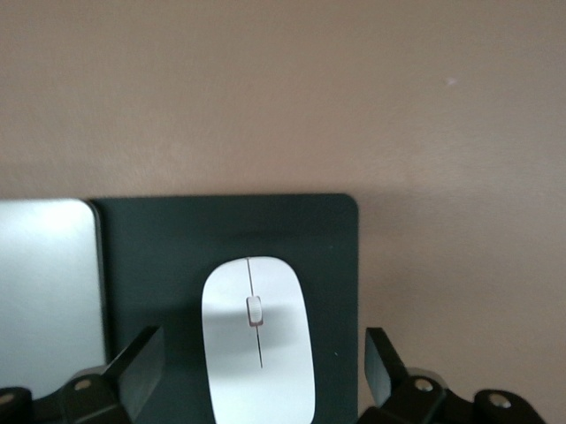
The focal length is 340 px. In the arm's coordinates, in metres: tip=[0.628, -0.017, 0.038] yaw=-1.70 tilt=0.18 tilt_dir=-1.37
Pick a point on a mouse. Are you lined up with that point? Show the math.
Mouse: at (258, 351)
Where the gripper would land: (258, 322)
Error right in the picture ≈ 0.000 m
Error up in the picture ≈ -0.017 m
Picture right, in the arm's axes = (cos(yaw), sin(yaw)) = (cos(-1.70), sin(-1.70)) = (-0.129, -0.992)
Picture up, in the arm's axes = (-sin(yaw), cos(yaw)) = (0.992, -0.129)
Move = error right × picture right + error up × picture up = 0.000 × (-0.129, -0.992) + (-0.017) × (0.992, -0.129) = (-0.017, 0.002) m
New position = tip + move = (0.628, -0.017) + (-0.017, 0.002) = (0.611, -0.015) m
Length of the move = √((-0.017)² + 0.002²) = 0.017 m
Lined up (within 0.02 m)? 0.017 < 0.02, so yes
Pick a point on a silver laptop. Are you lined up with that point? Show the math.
Silver laptop: at (51, 322)
Where the gripper would land: (258, 322)
Error right in the picture ≈ -0.111 m
Error up in the picture ≈ 0.006 m
Picture right, in the arm's axes = (cos(yaw), sin(yaw)) = (cos(-1.70), sin(-1.70)) = (-0.129, -0.992)
Picture up, in the arm's axes = (-sin(yaw), cos(yaw)) = (0.992, -0.129)
Move = error right × picture right + error up × picture up = -0.111 × (-0.129, -0.992) + 0.006 × (0.992, -0.129) = (0.020, 0.109) m
New position = tip + move = (0.628, -0.017) + (0.020, 0.109) = (0.648, 0.092) m
Length of the move = √(0.020² + 0.109²) = 0.111 m
Lined up (within 0.02 m)? 0.111 ≥ 0.02, so no
